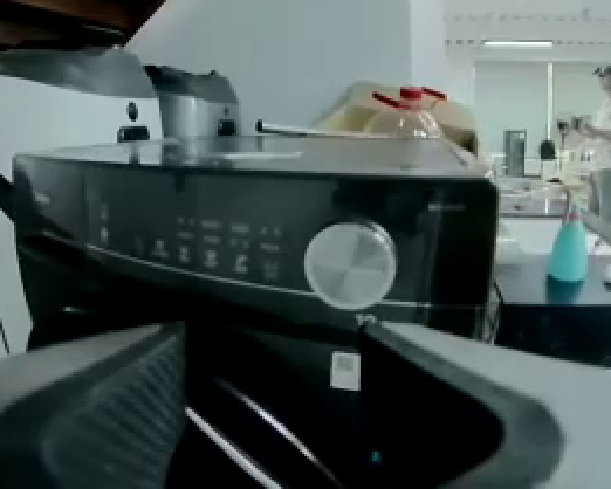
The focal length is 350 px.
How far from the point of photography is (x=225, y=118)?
1.421 meters

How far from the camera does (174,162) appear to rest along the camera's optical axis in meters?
0.305

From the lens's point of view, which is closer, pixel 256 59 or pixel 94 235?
pixel 94 235

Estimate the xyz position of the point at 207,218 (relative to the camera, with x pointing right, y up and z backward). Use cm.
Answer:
(-8.3, 2.0, -29.1)

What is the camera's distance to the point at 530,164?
5.542 m

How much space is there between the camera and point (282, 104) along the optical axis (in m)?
1.681

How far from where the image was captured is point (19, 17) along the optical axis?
119.7 cm

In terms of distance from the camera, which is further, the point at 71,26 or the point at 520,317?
the point at 71,26

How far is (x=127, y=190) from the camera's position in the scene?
1.029 feet

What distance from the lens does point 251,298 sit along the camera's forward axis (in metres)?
0.299

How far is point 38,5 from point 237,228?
5.784 feet

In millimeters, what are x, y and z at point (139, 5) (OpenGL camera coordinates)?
(-977, 1351, -1601)

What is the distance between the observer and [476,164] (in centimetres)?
27.9

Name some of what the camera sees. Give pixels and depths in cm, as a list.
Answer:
- free-standing washing machine (239, 235): 28.6 cm

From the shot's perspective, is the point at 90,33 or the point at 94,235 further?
the point at 90,33

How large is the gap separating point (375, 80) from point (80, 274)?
156.0cm

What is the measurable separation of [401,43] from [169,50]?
128.4cm

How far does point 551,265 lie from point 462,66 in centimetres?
576.0
